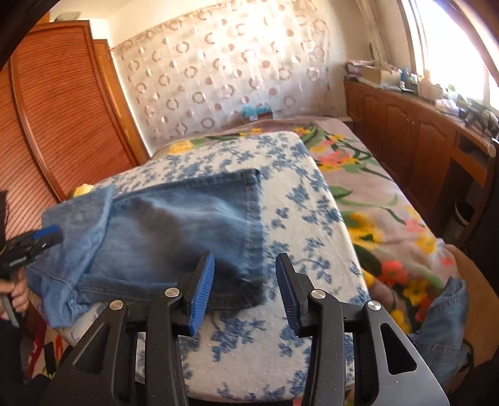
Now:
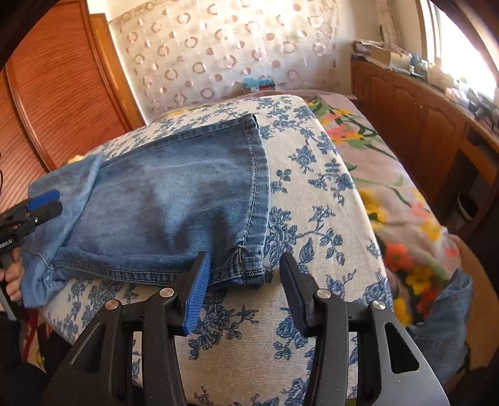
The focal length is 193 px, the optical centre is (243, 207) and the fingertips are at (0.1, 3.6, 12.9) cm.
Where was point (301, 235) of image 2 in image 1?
[296, 263]
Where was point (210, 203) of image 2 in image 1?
[215, 241]
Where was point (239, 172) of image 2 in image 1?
[239, 219]
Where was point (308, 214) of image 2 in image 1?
[302, 245]
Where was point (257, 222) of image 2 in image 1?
[255, 254]
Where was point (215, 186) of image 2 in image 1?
[219, 227]
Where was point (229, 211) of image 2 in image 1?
[231, 249]
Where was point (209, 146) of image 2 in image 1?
[214, 196]
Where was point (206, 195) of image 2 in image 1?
[212, 234]
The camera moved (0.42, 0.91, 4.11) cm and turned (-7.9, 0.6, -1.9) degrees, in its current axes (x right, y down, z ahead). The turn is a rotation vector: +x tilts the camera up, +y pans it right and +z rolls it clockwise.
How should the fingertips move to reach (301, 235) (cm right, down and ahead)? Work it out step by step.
In image 1: (296, 263)
Lens distortion: too large to triangulate
Estimated depth ≈ 13.9 cm
Right of the camera ≈ 4.3 cm
Down from the camera ≈ 2.2 cm
From the fingertips = (right, down, depth) − fingertips = (4.3, 2.2, 13.9) − (0.1, 3.6, 12.9) = (4.2, -1.4, 1.0) cm
If I closed now, would that point be between the fingertips? maybe
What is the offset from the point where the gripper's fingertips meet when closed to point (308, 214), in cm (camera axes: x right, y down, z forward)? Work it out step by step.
In image 1: (302, 245)
Lens distortion: small
Corrected for the turn = (302, 245) rotated by (7.9, -0.6, 1.9) degrees = (298, 220)
Parallax in x = 298 − 308 = -10 px
Pixels from centre = 298 − 243 = 55 px
Depth = (focal length × move right − pixels from centre × move ahead) ÷ parallax = (193 × 0.42 − 55 × 4.11) ÷ (-10) = (81.06 − 226.05) ÷ (-10) = -144.99 ÷ (-10) = 14.5 cm
Right of the camera ≈ 5.1 cm
Down from the camera ≈ 0.6 cm
From the fingertips = (right, down, depth) − fingertips = (5.1, 0.6, 14.5) − (0.1, 3.6, 12.9) = (5.0, -3.0, 1.6) cm
If I closed now, would that point be between the fingertips? no
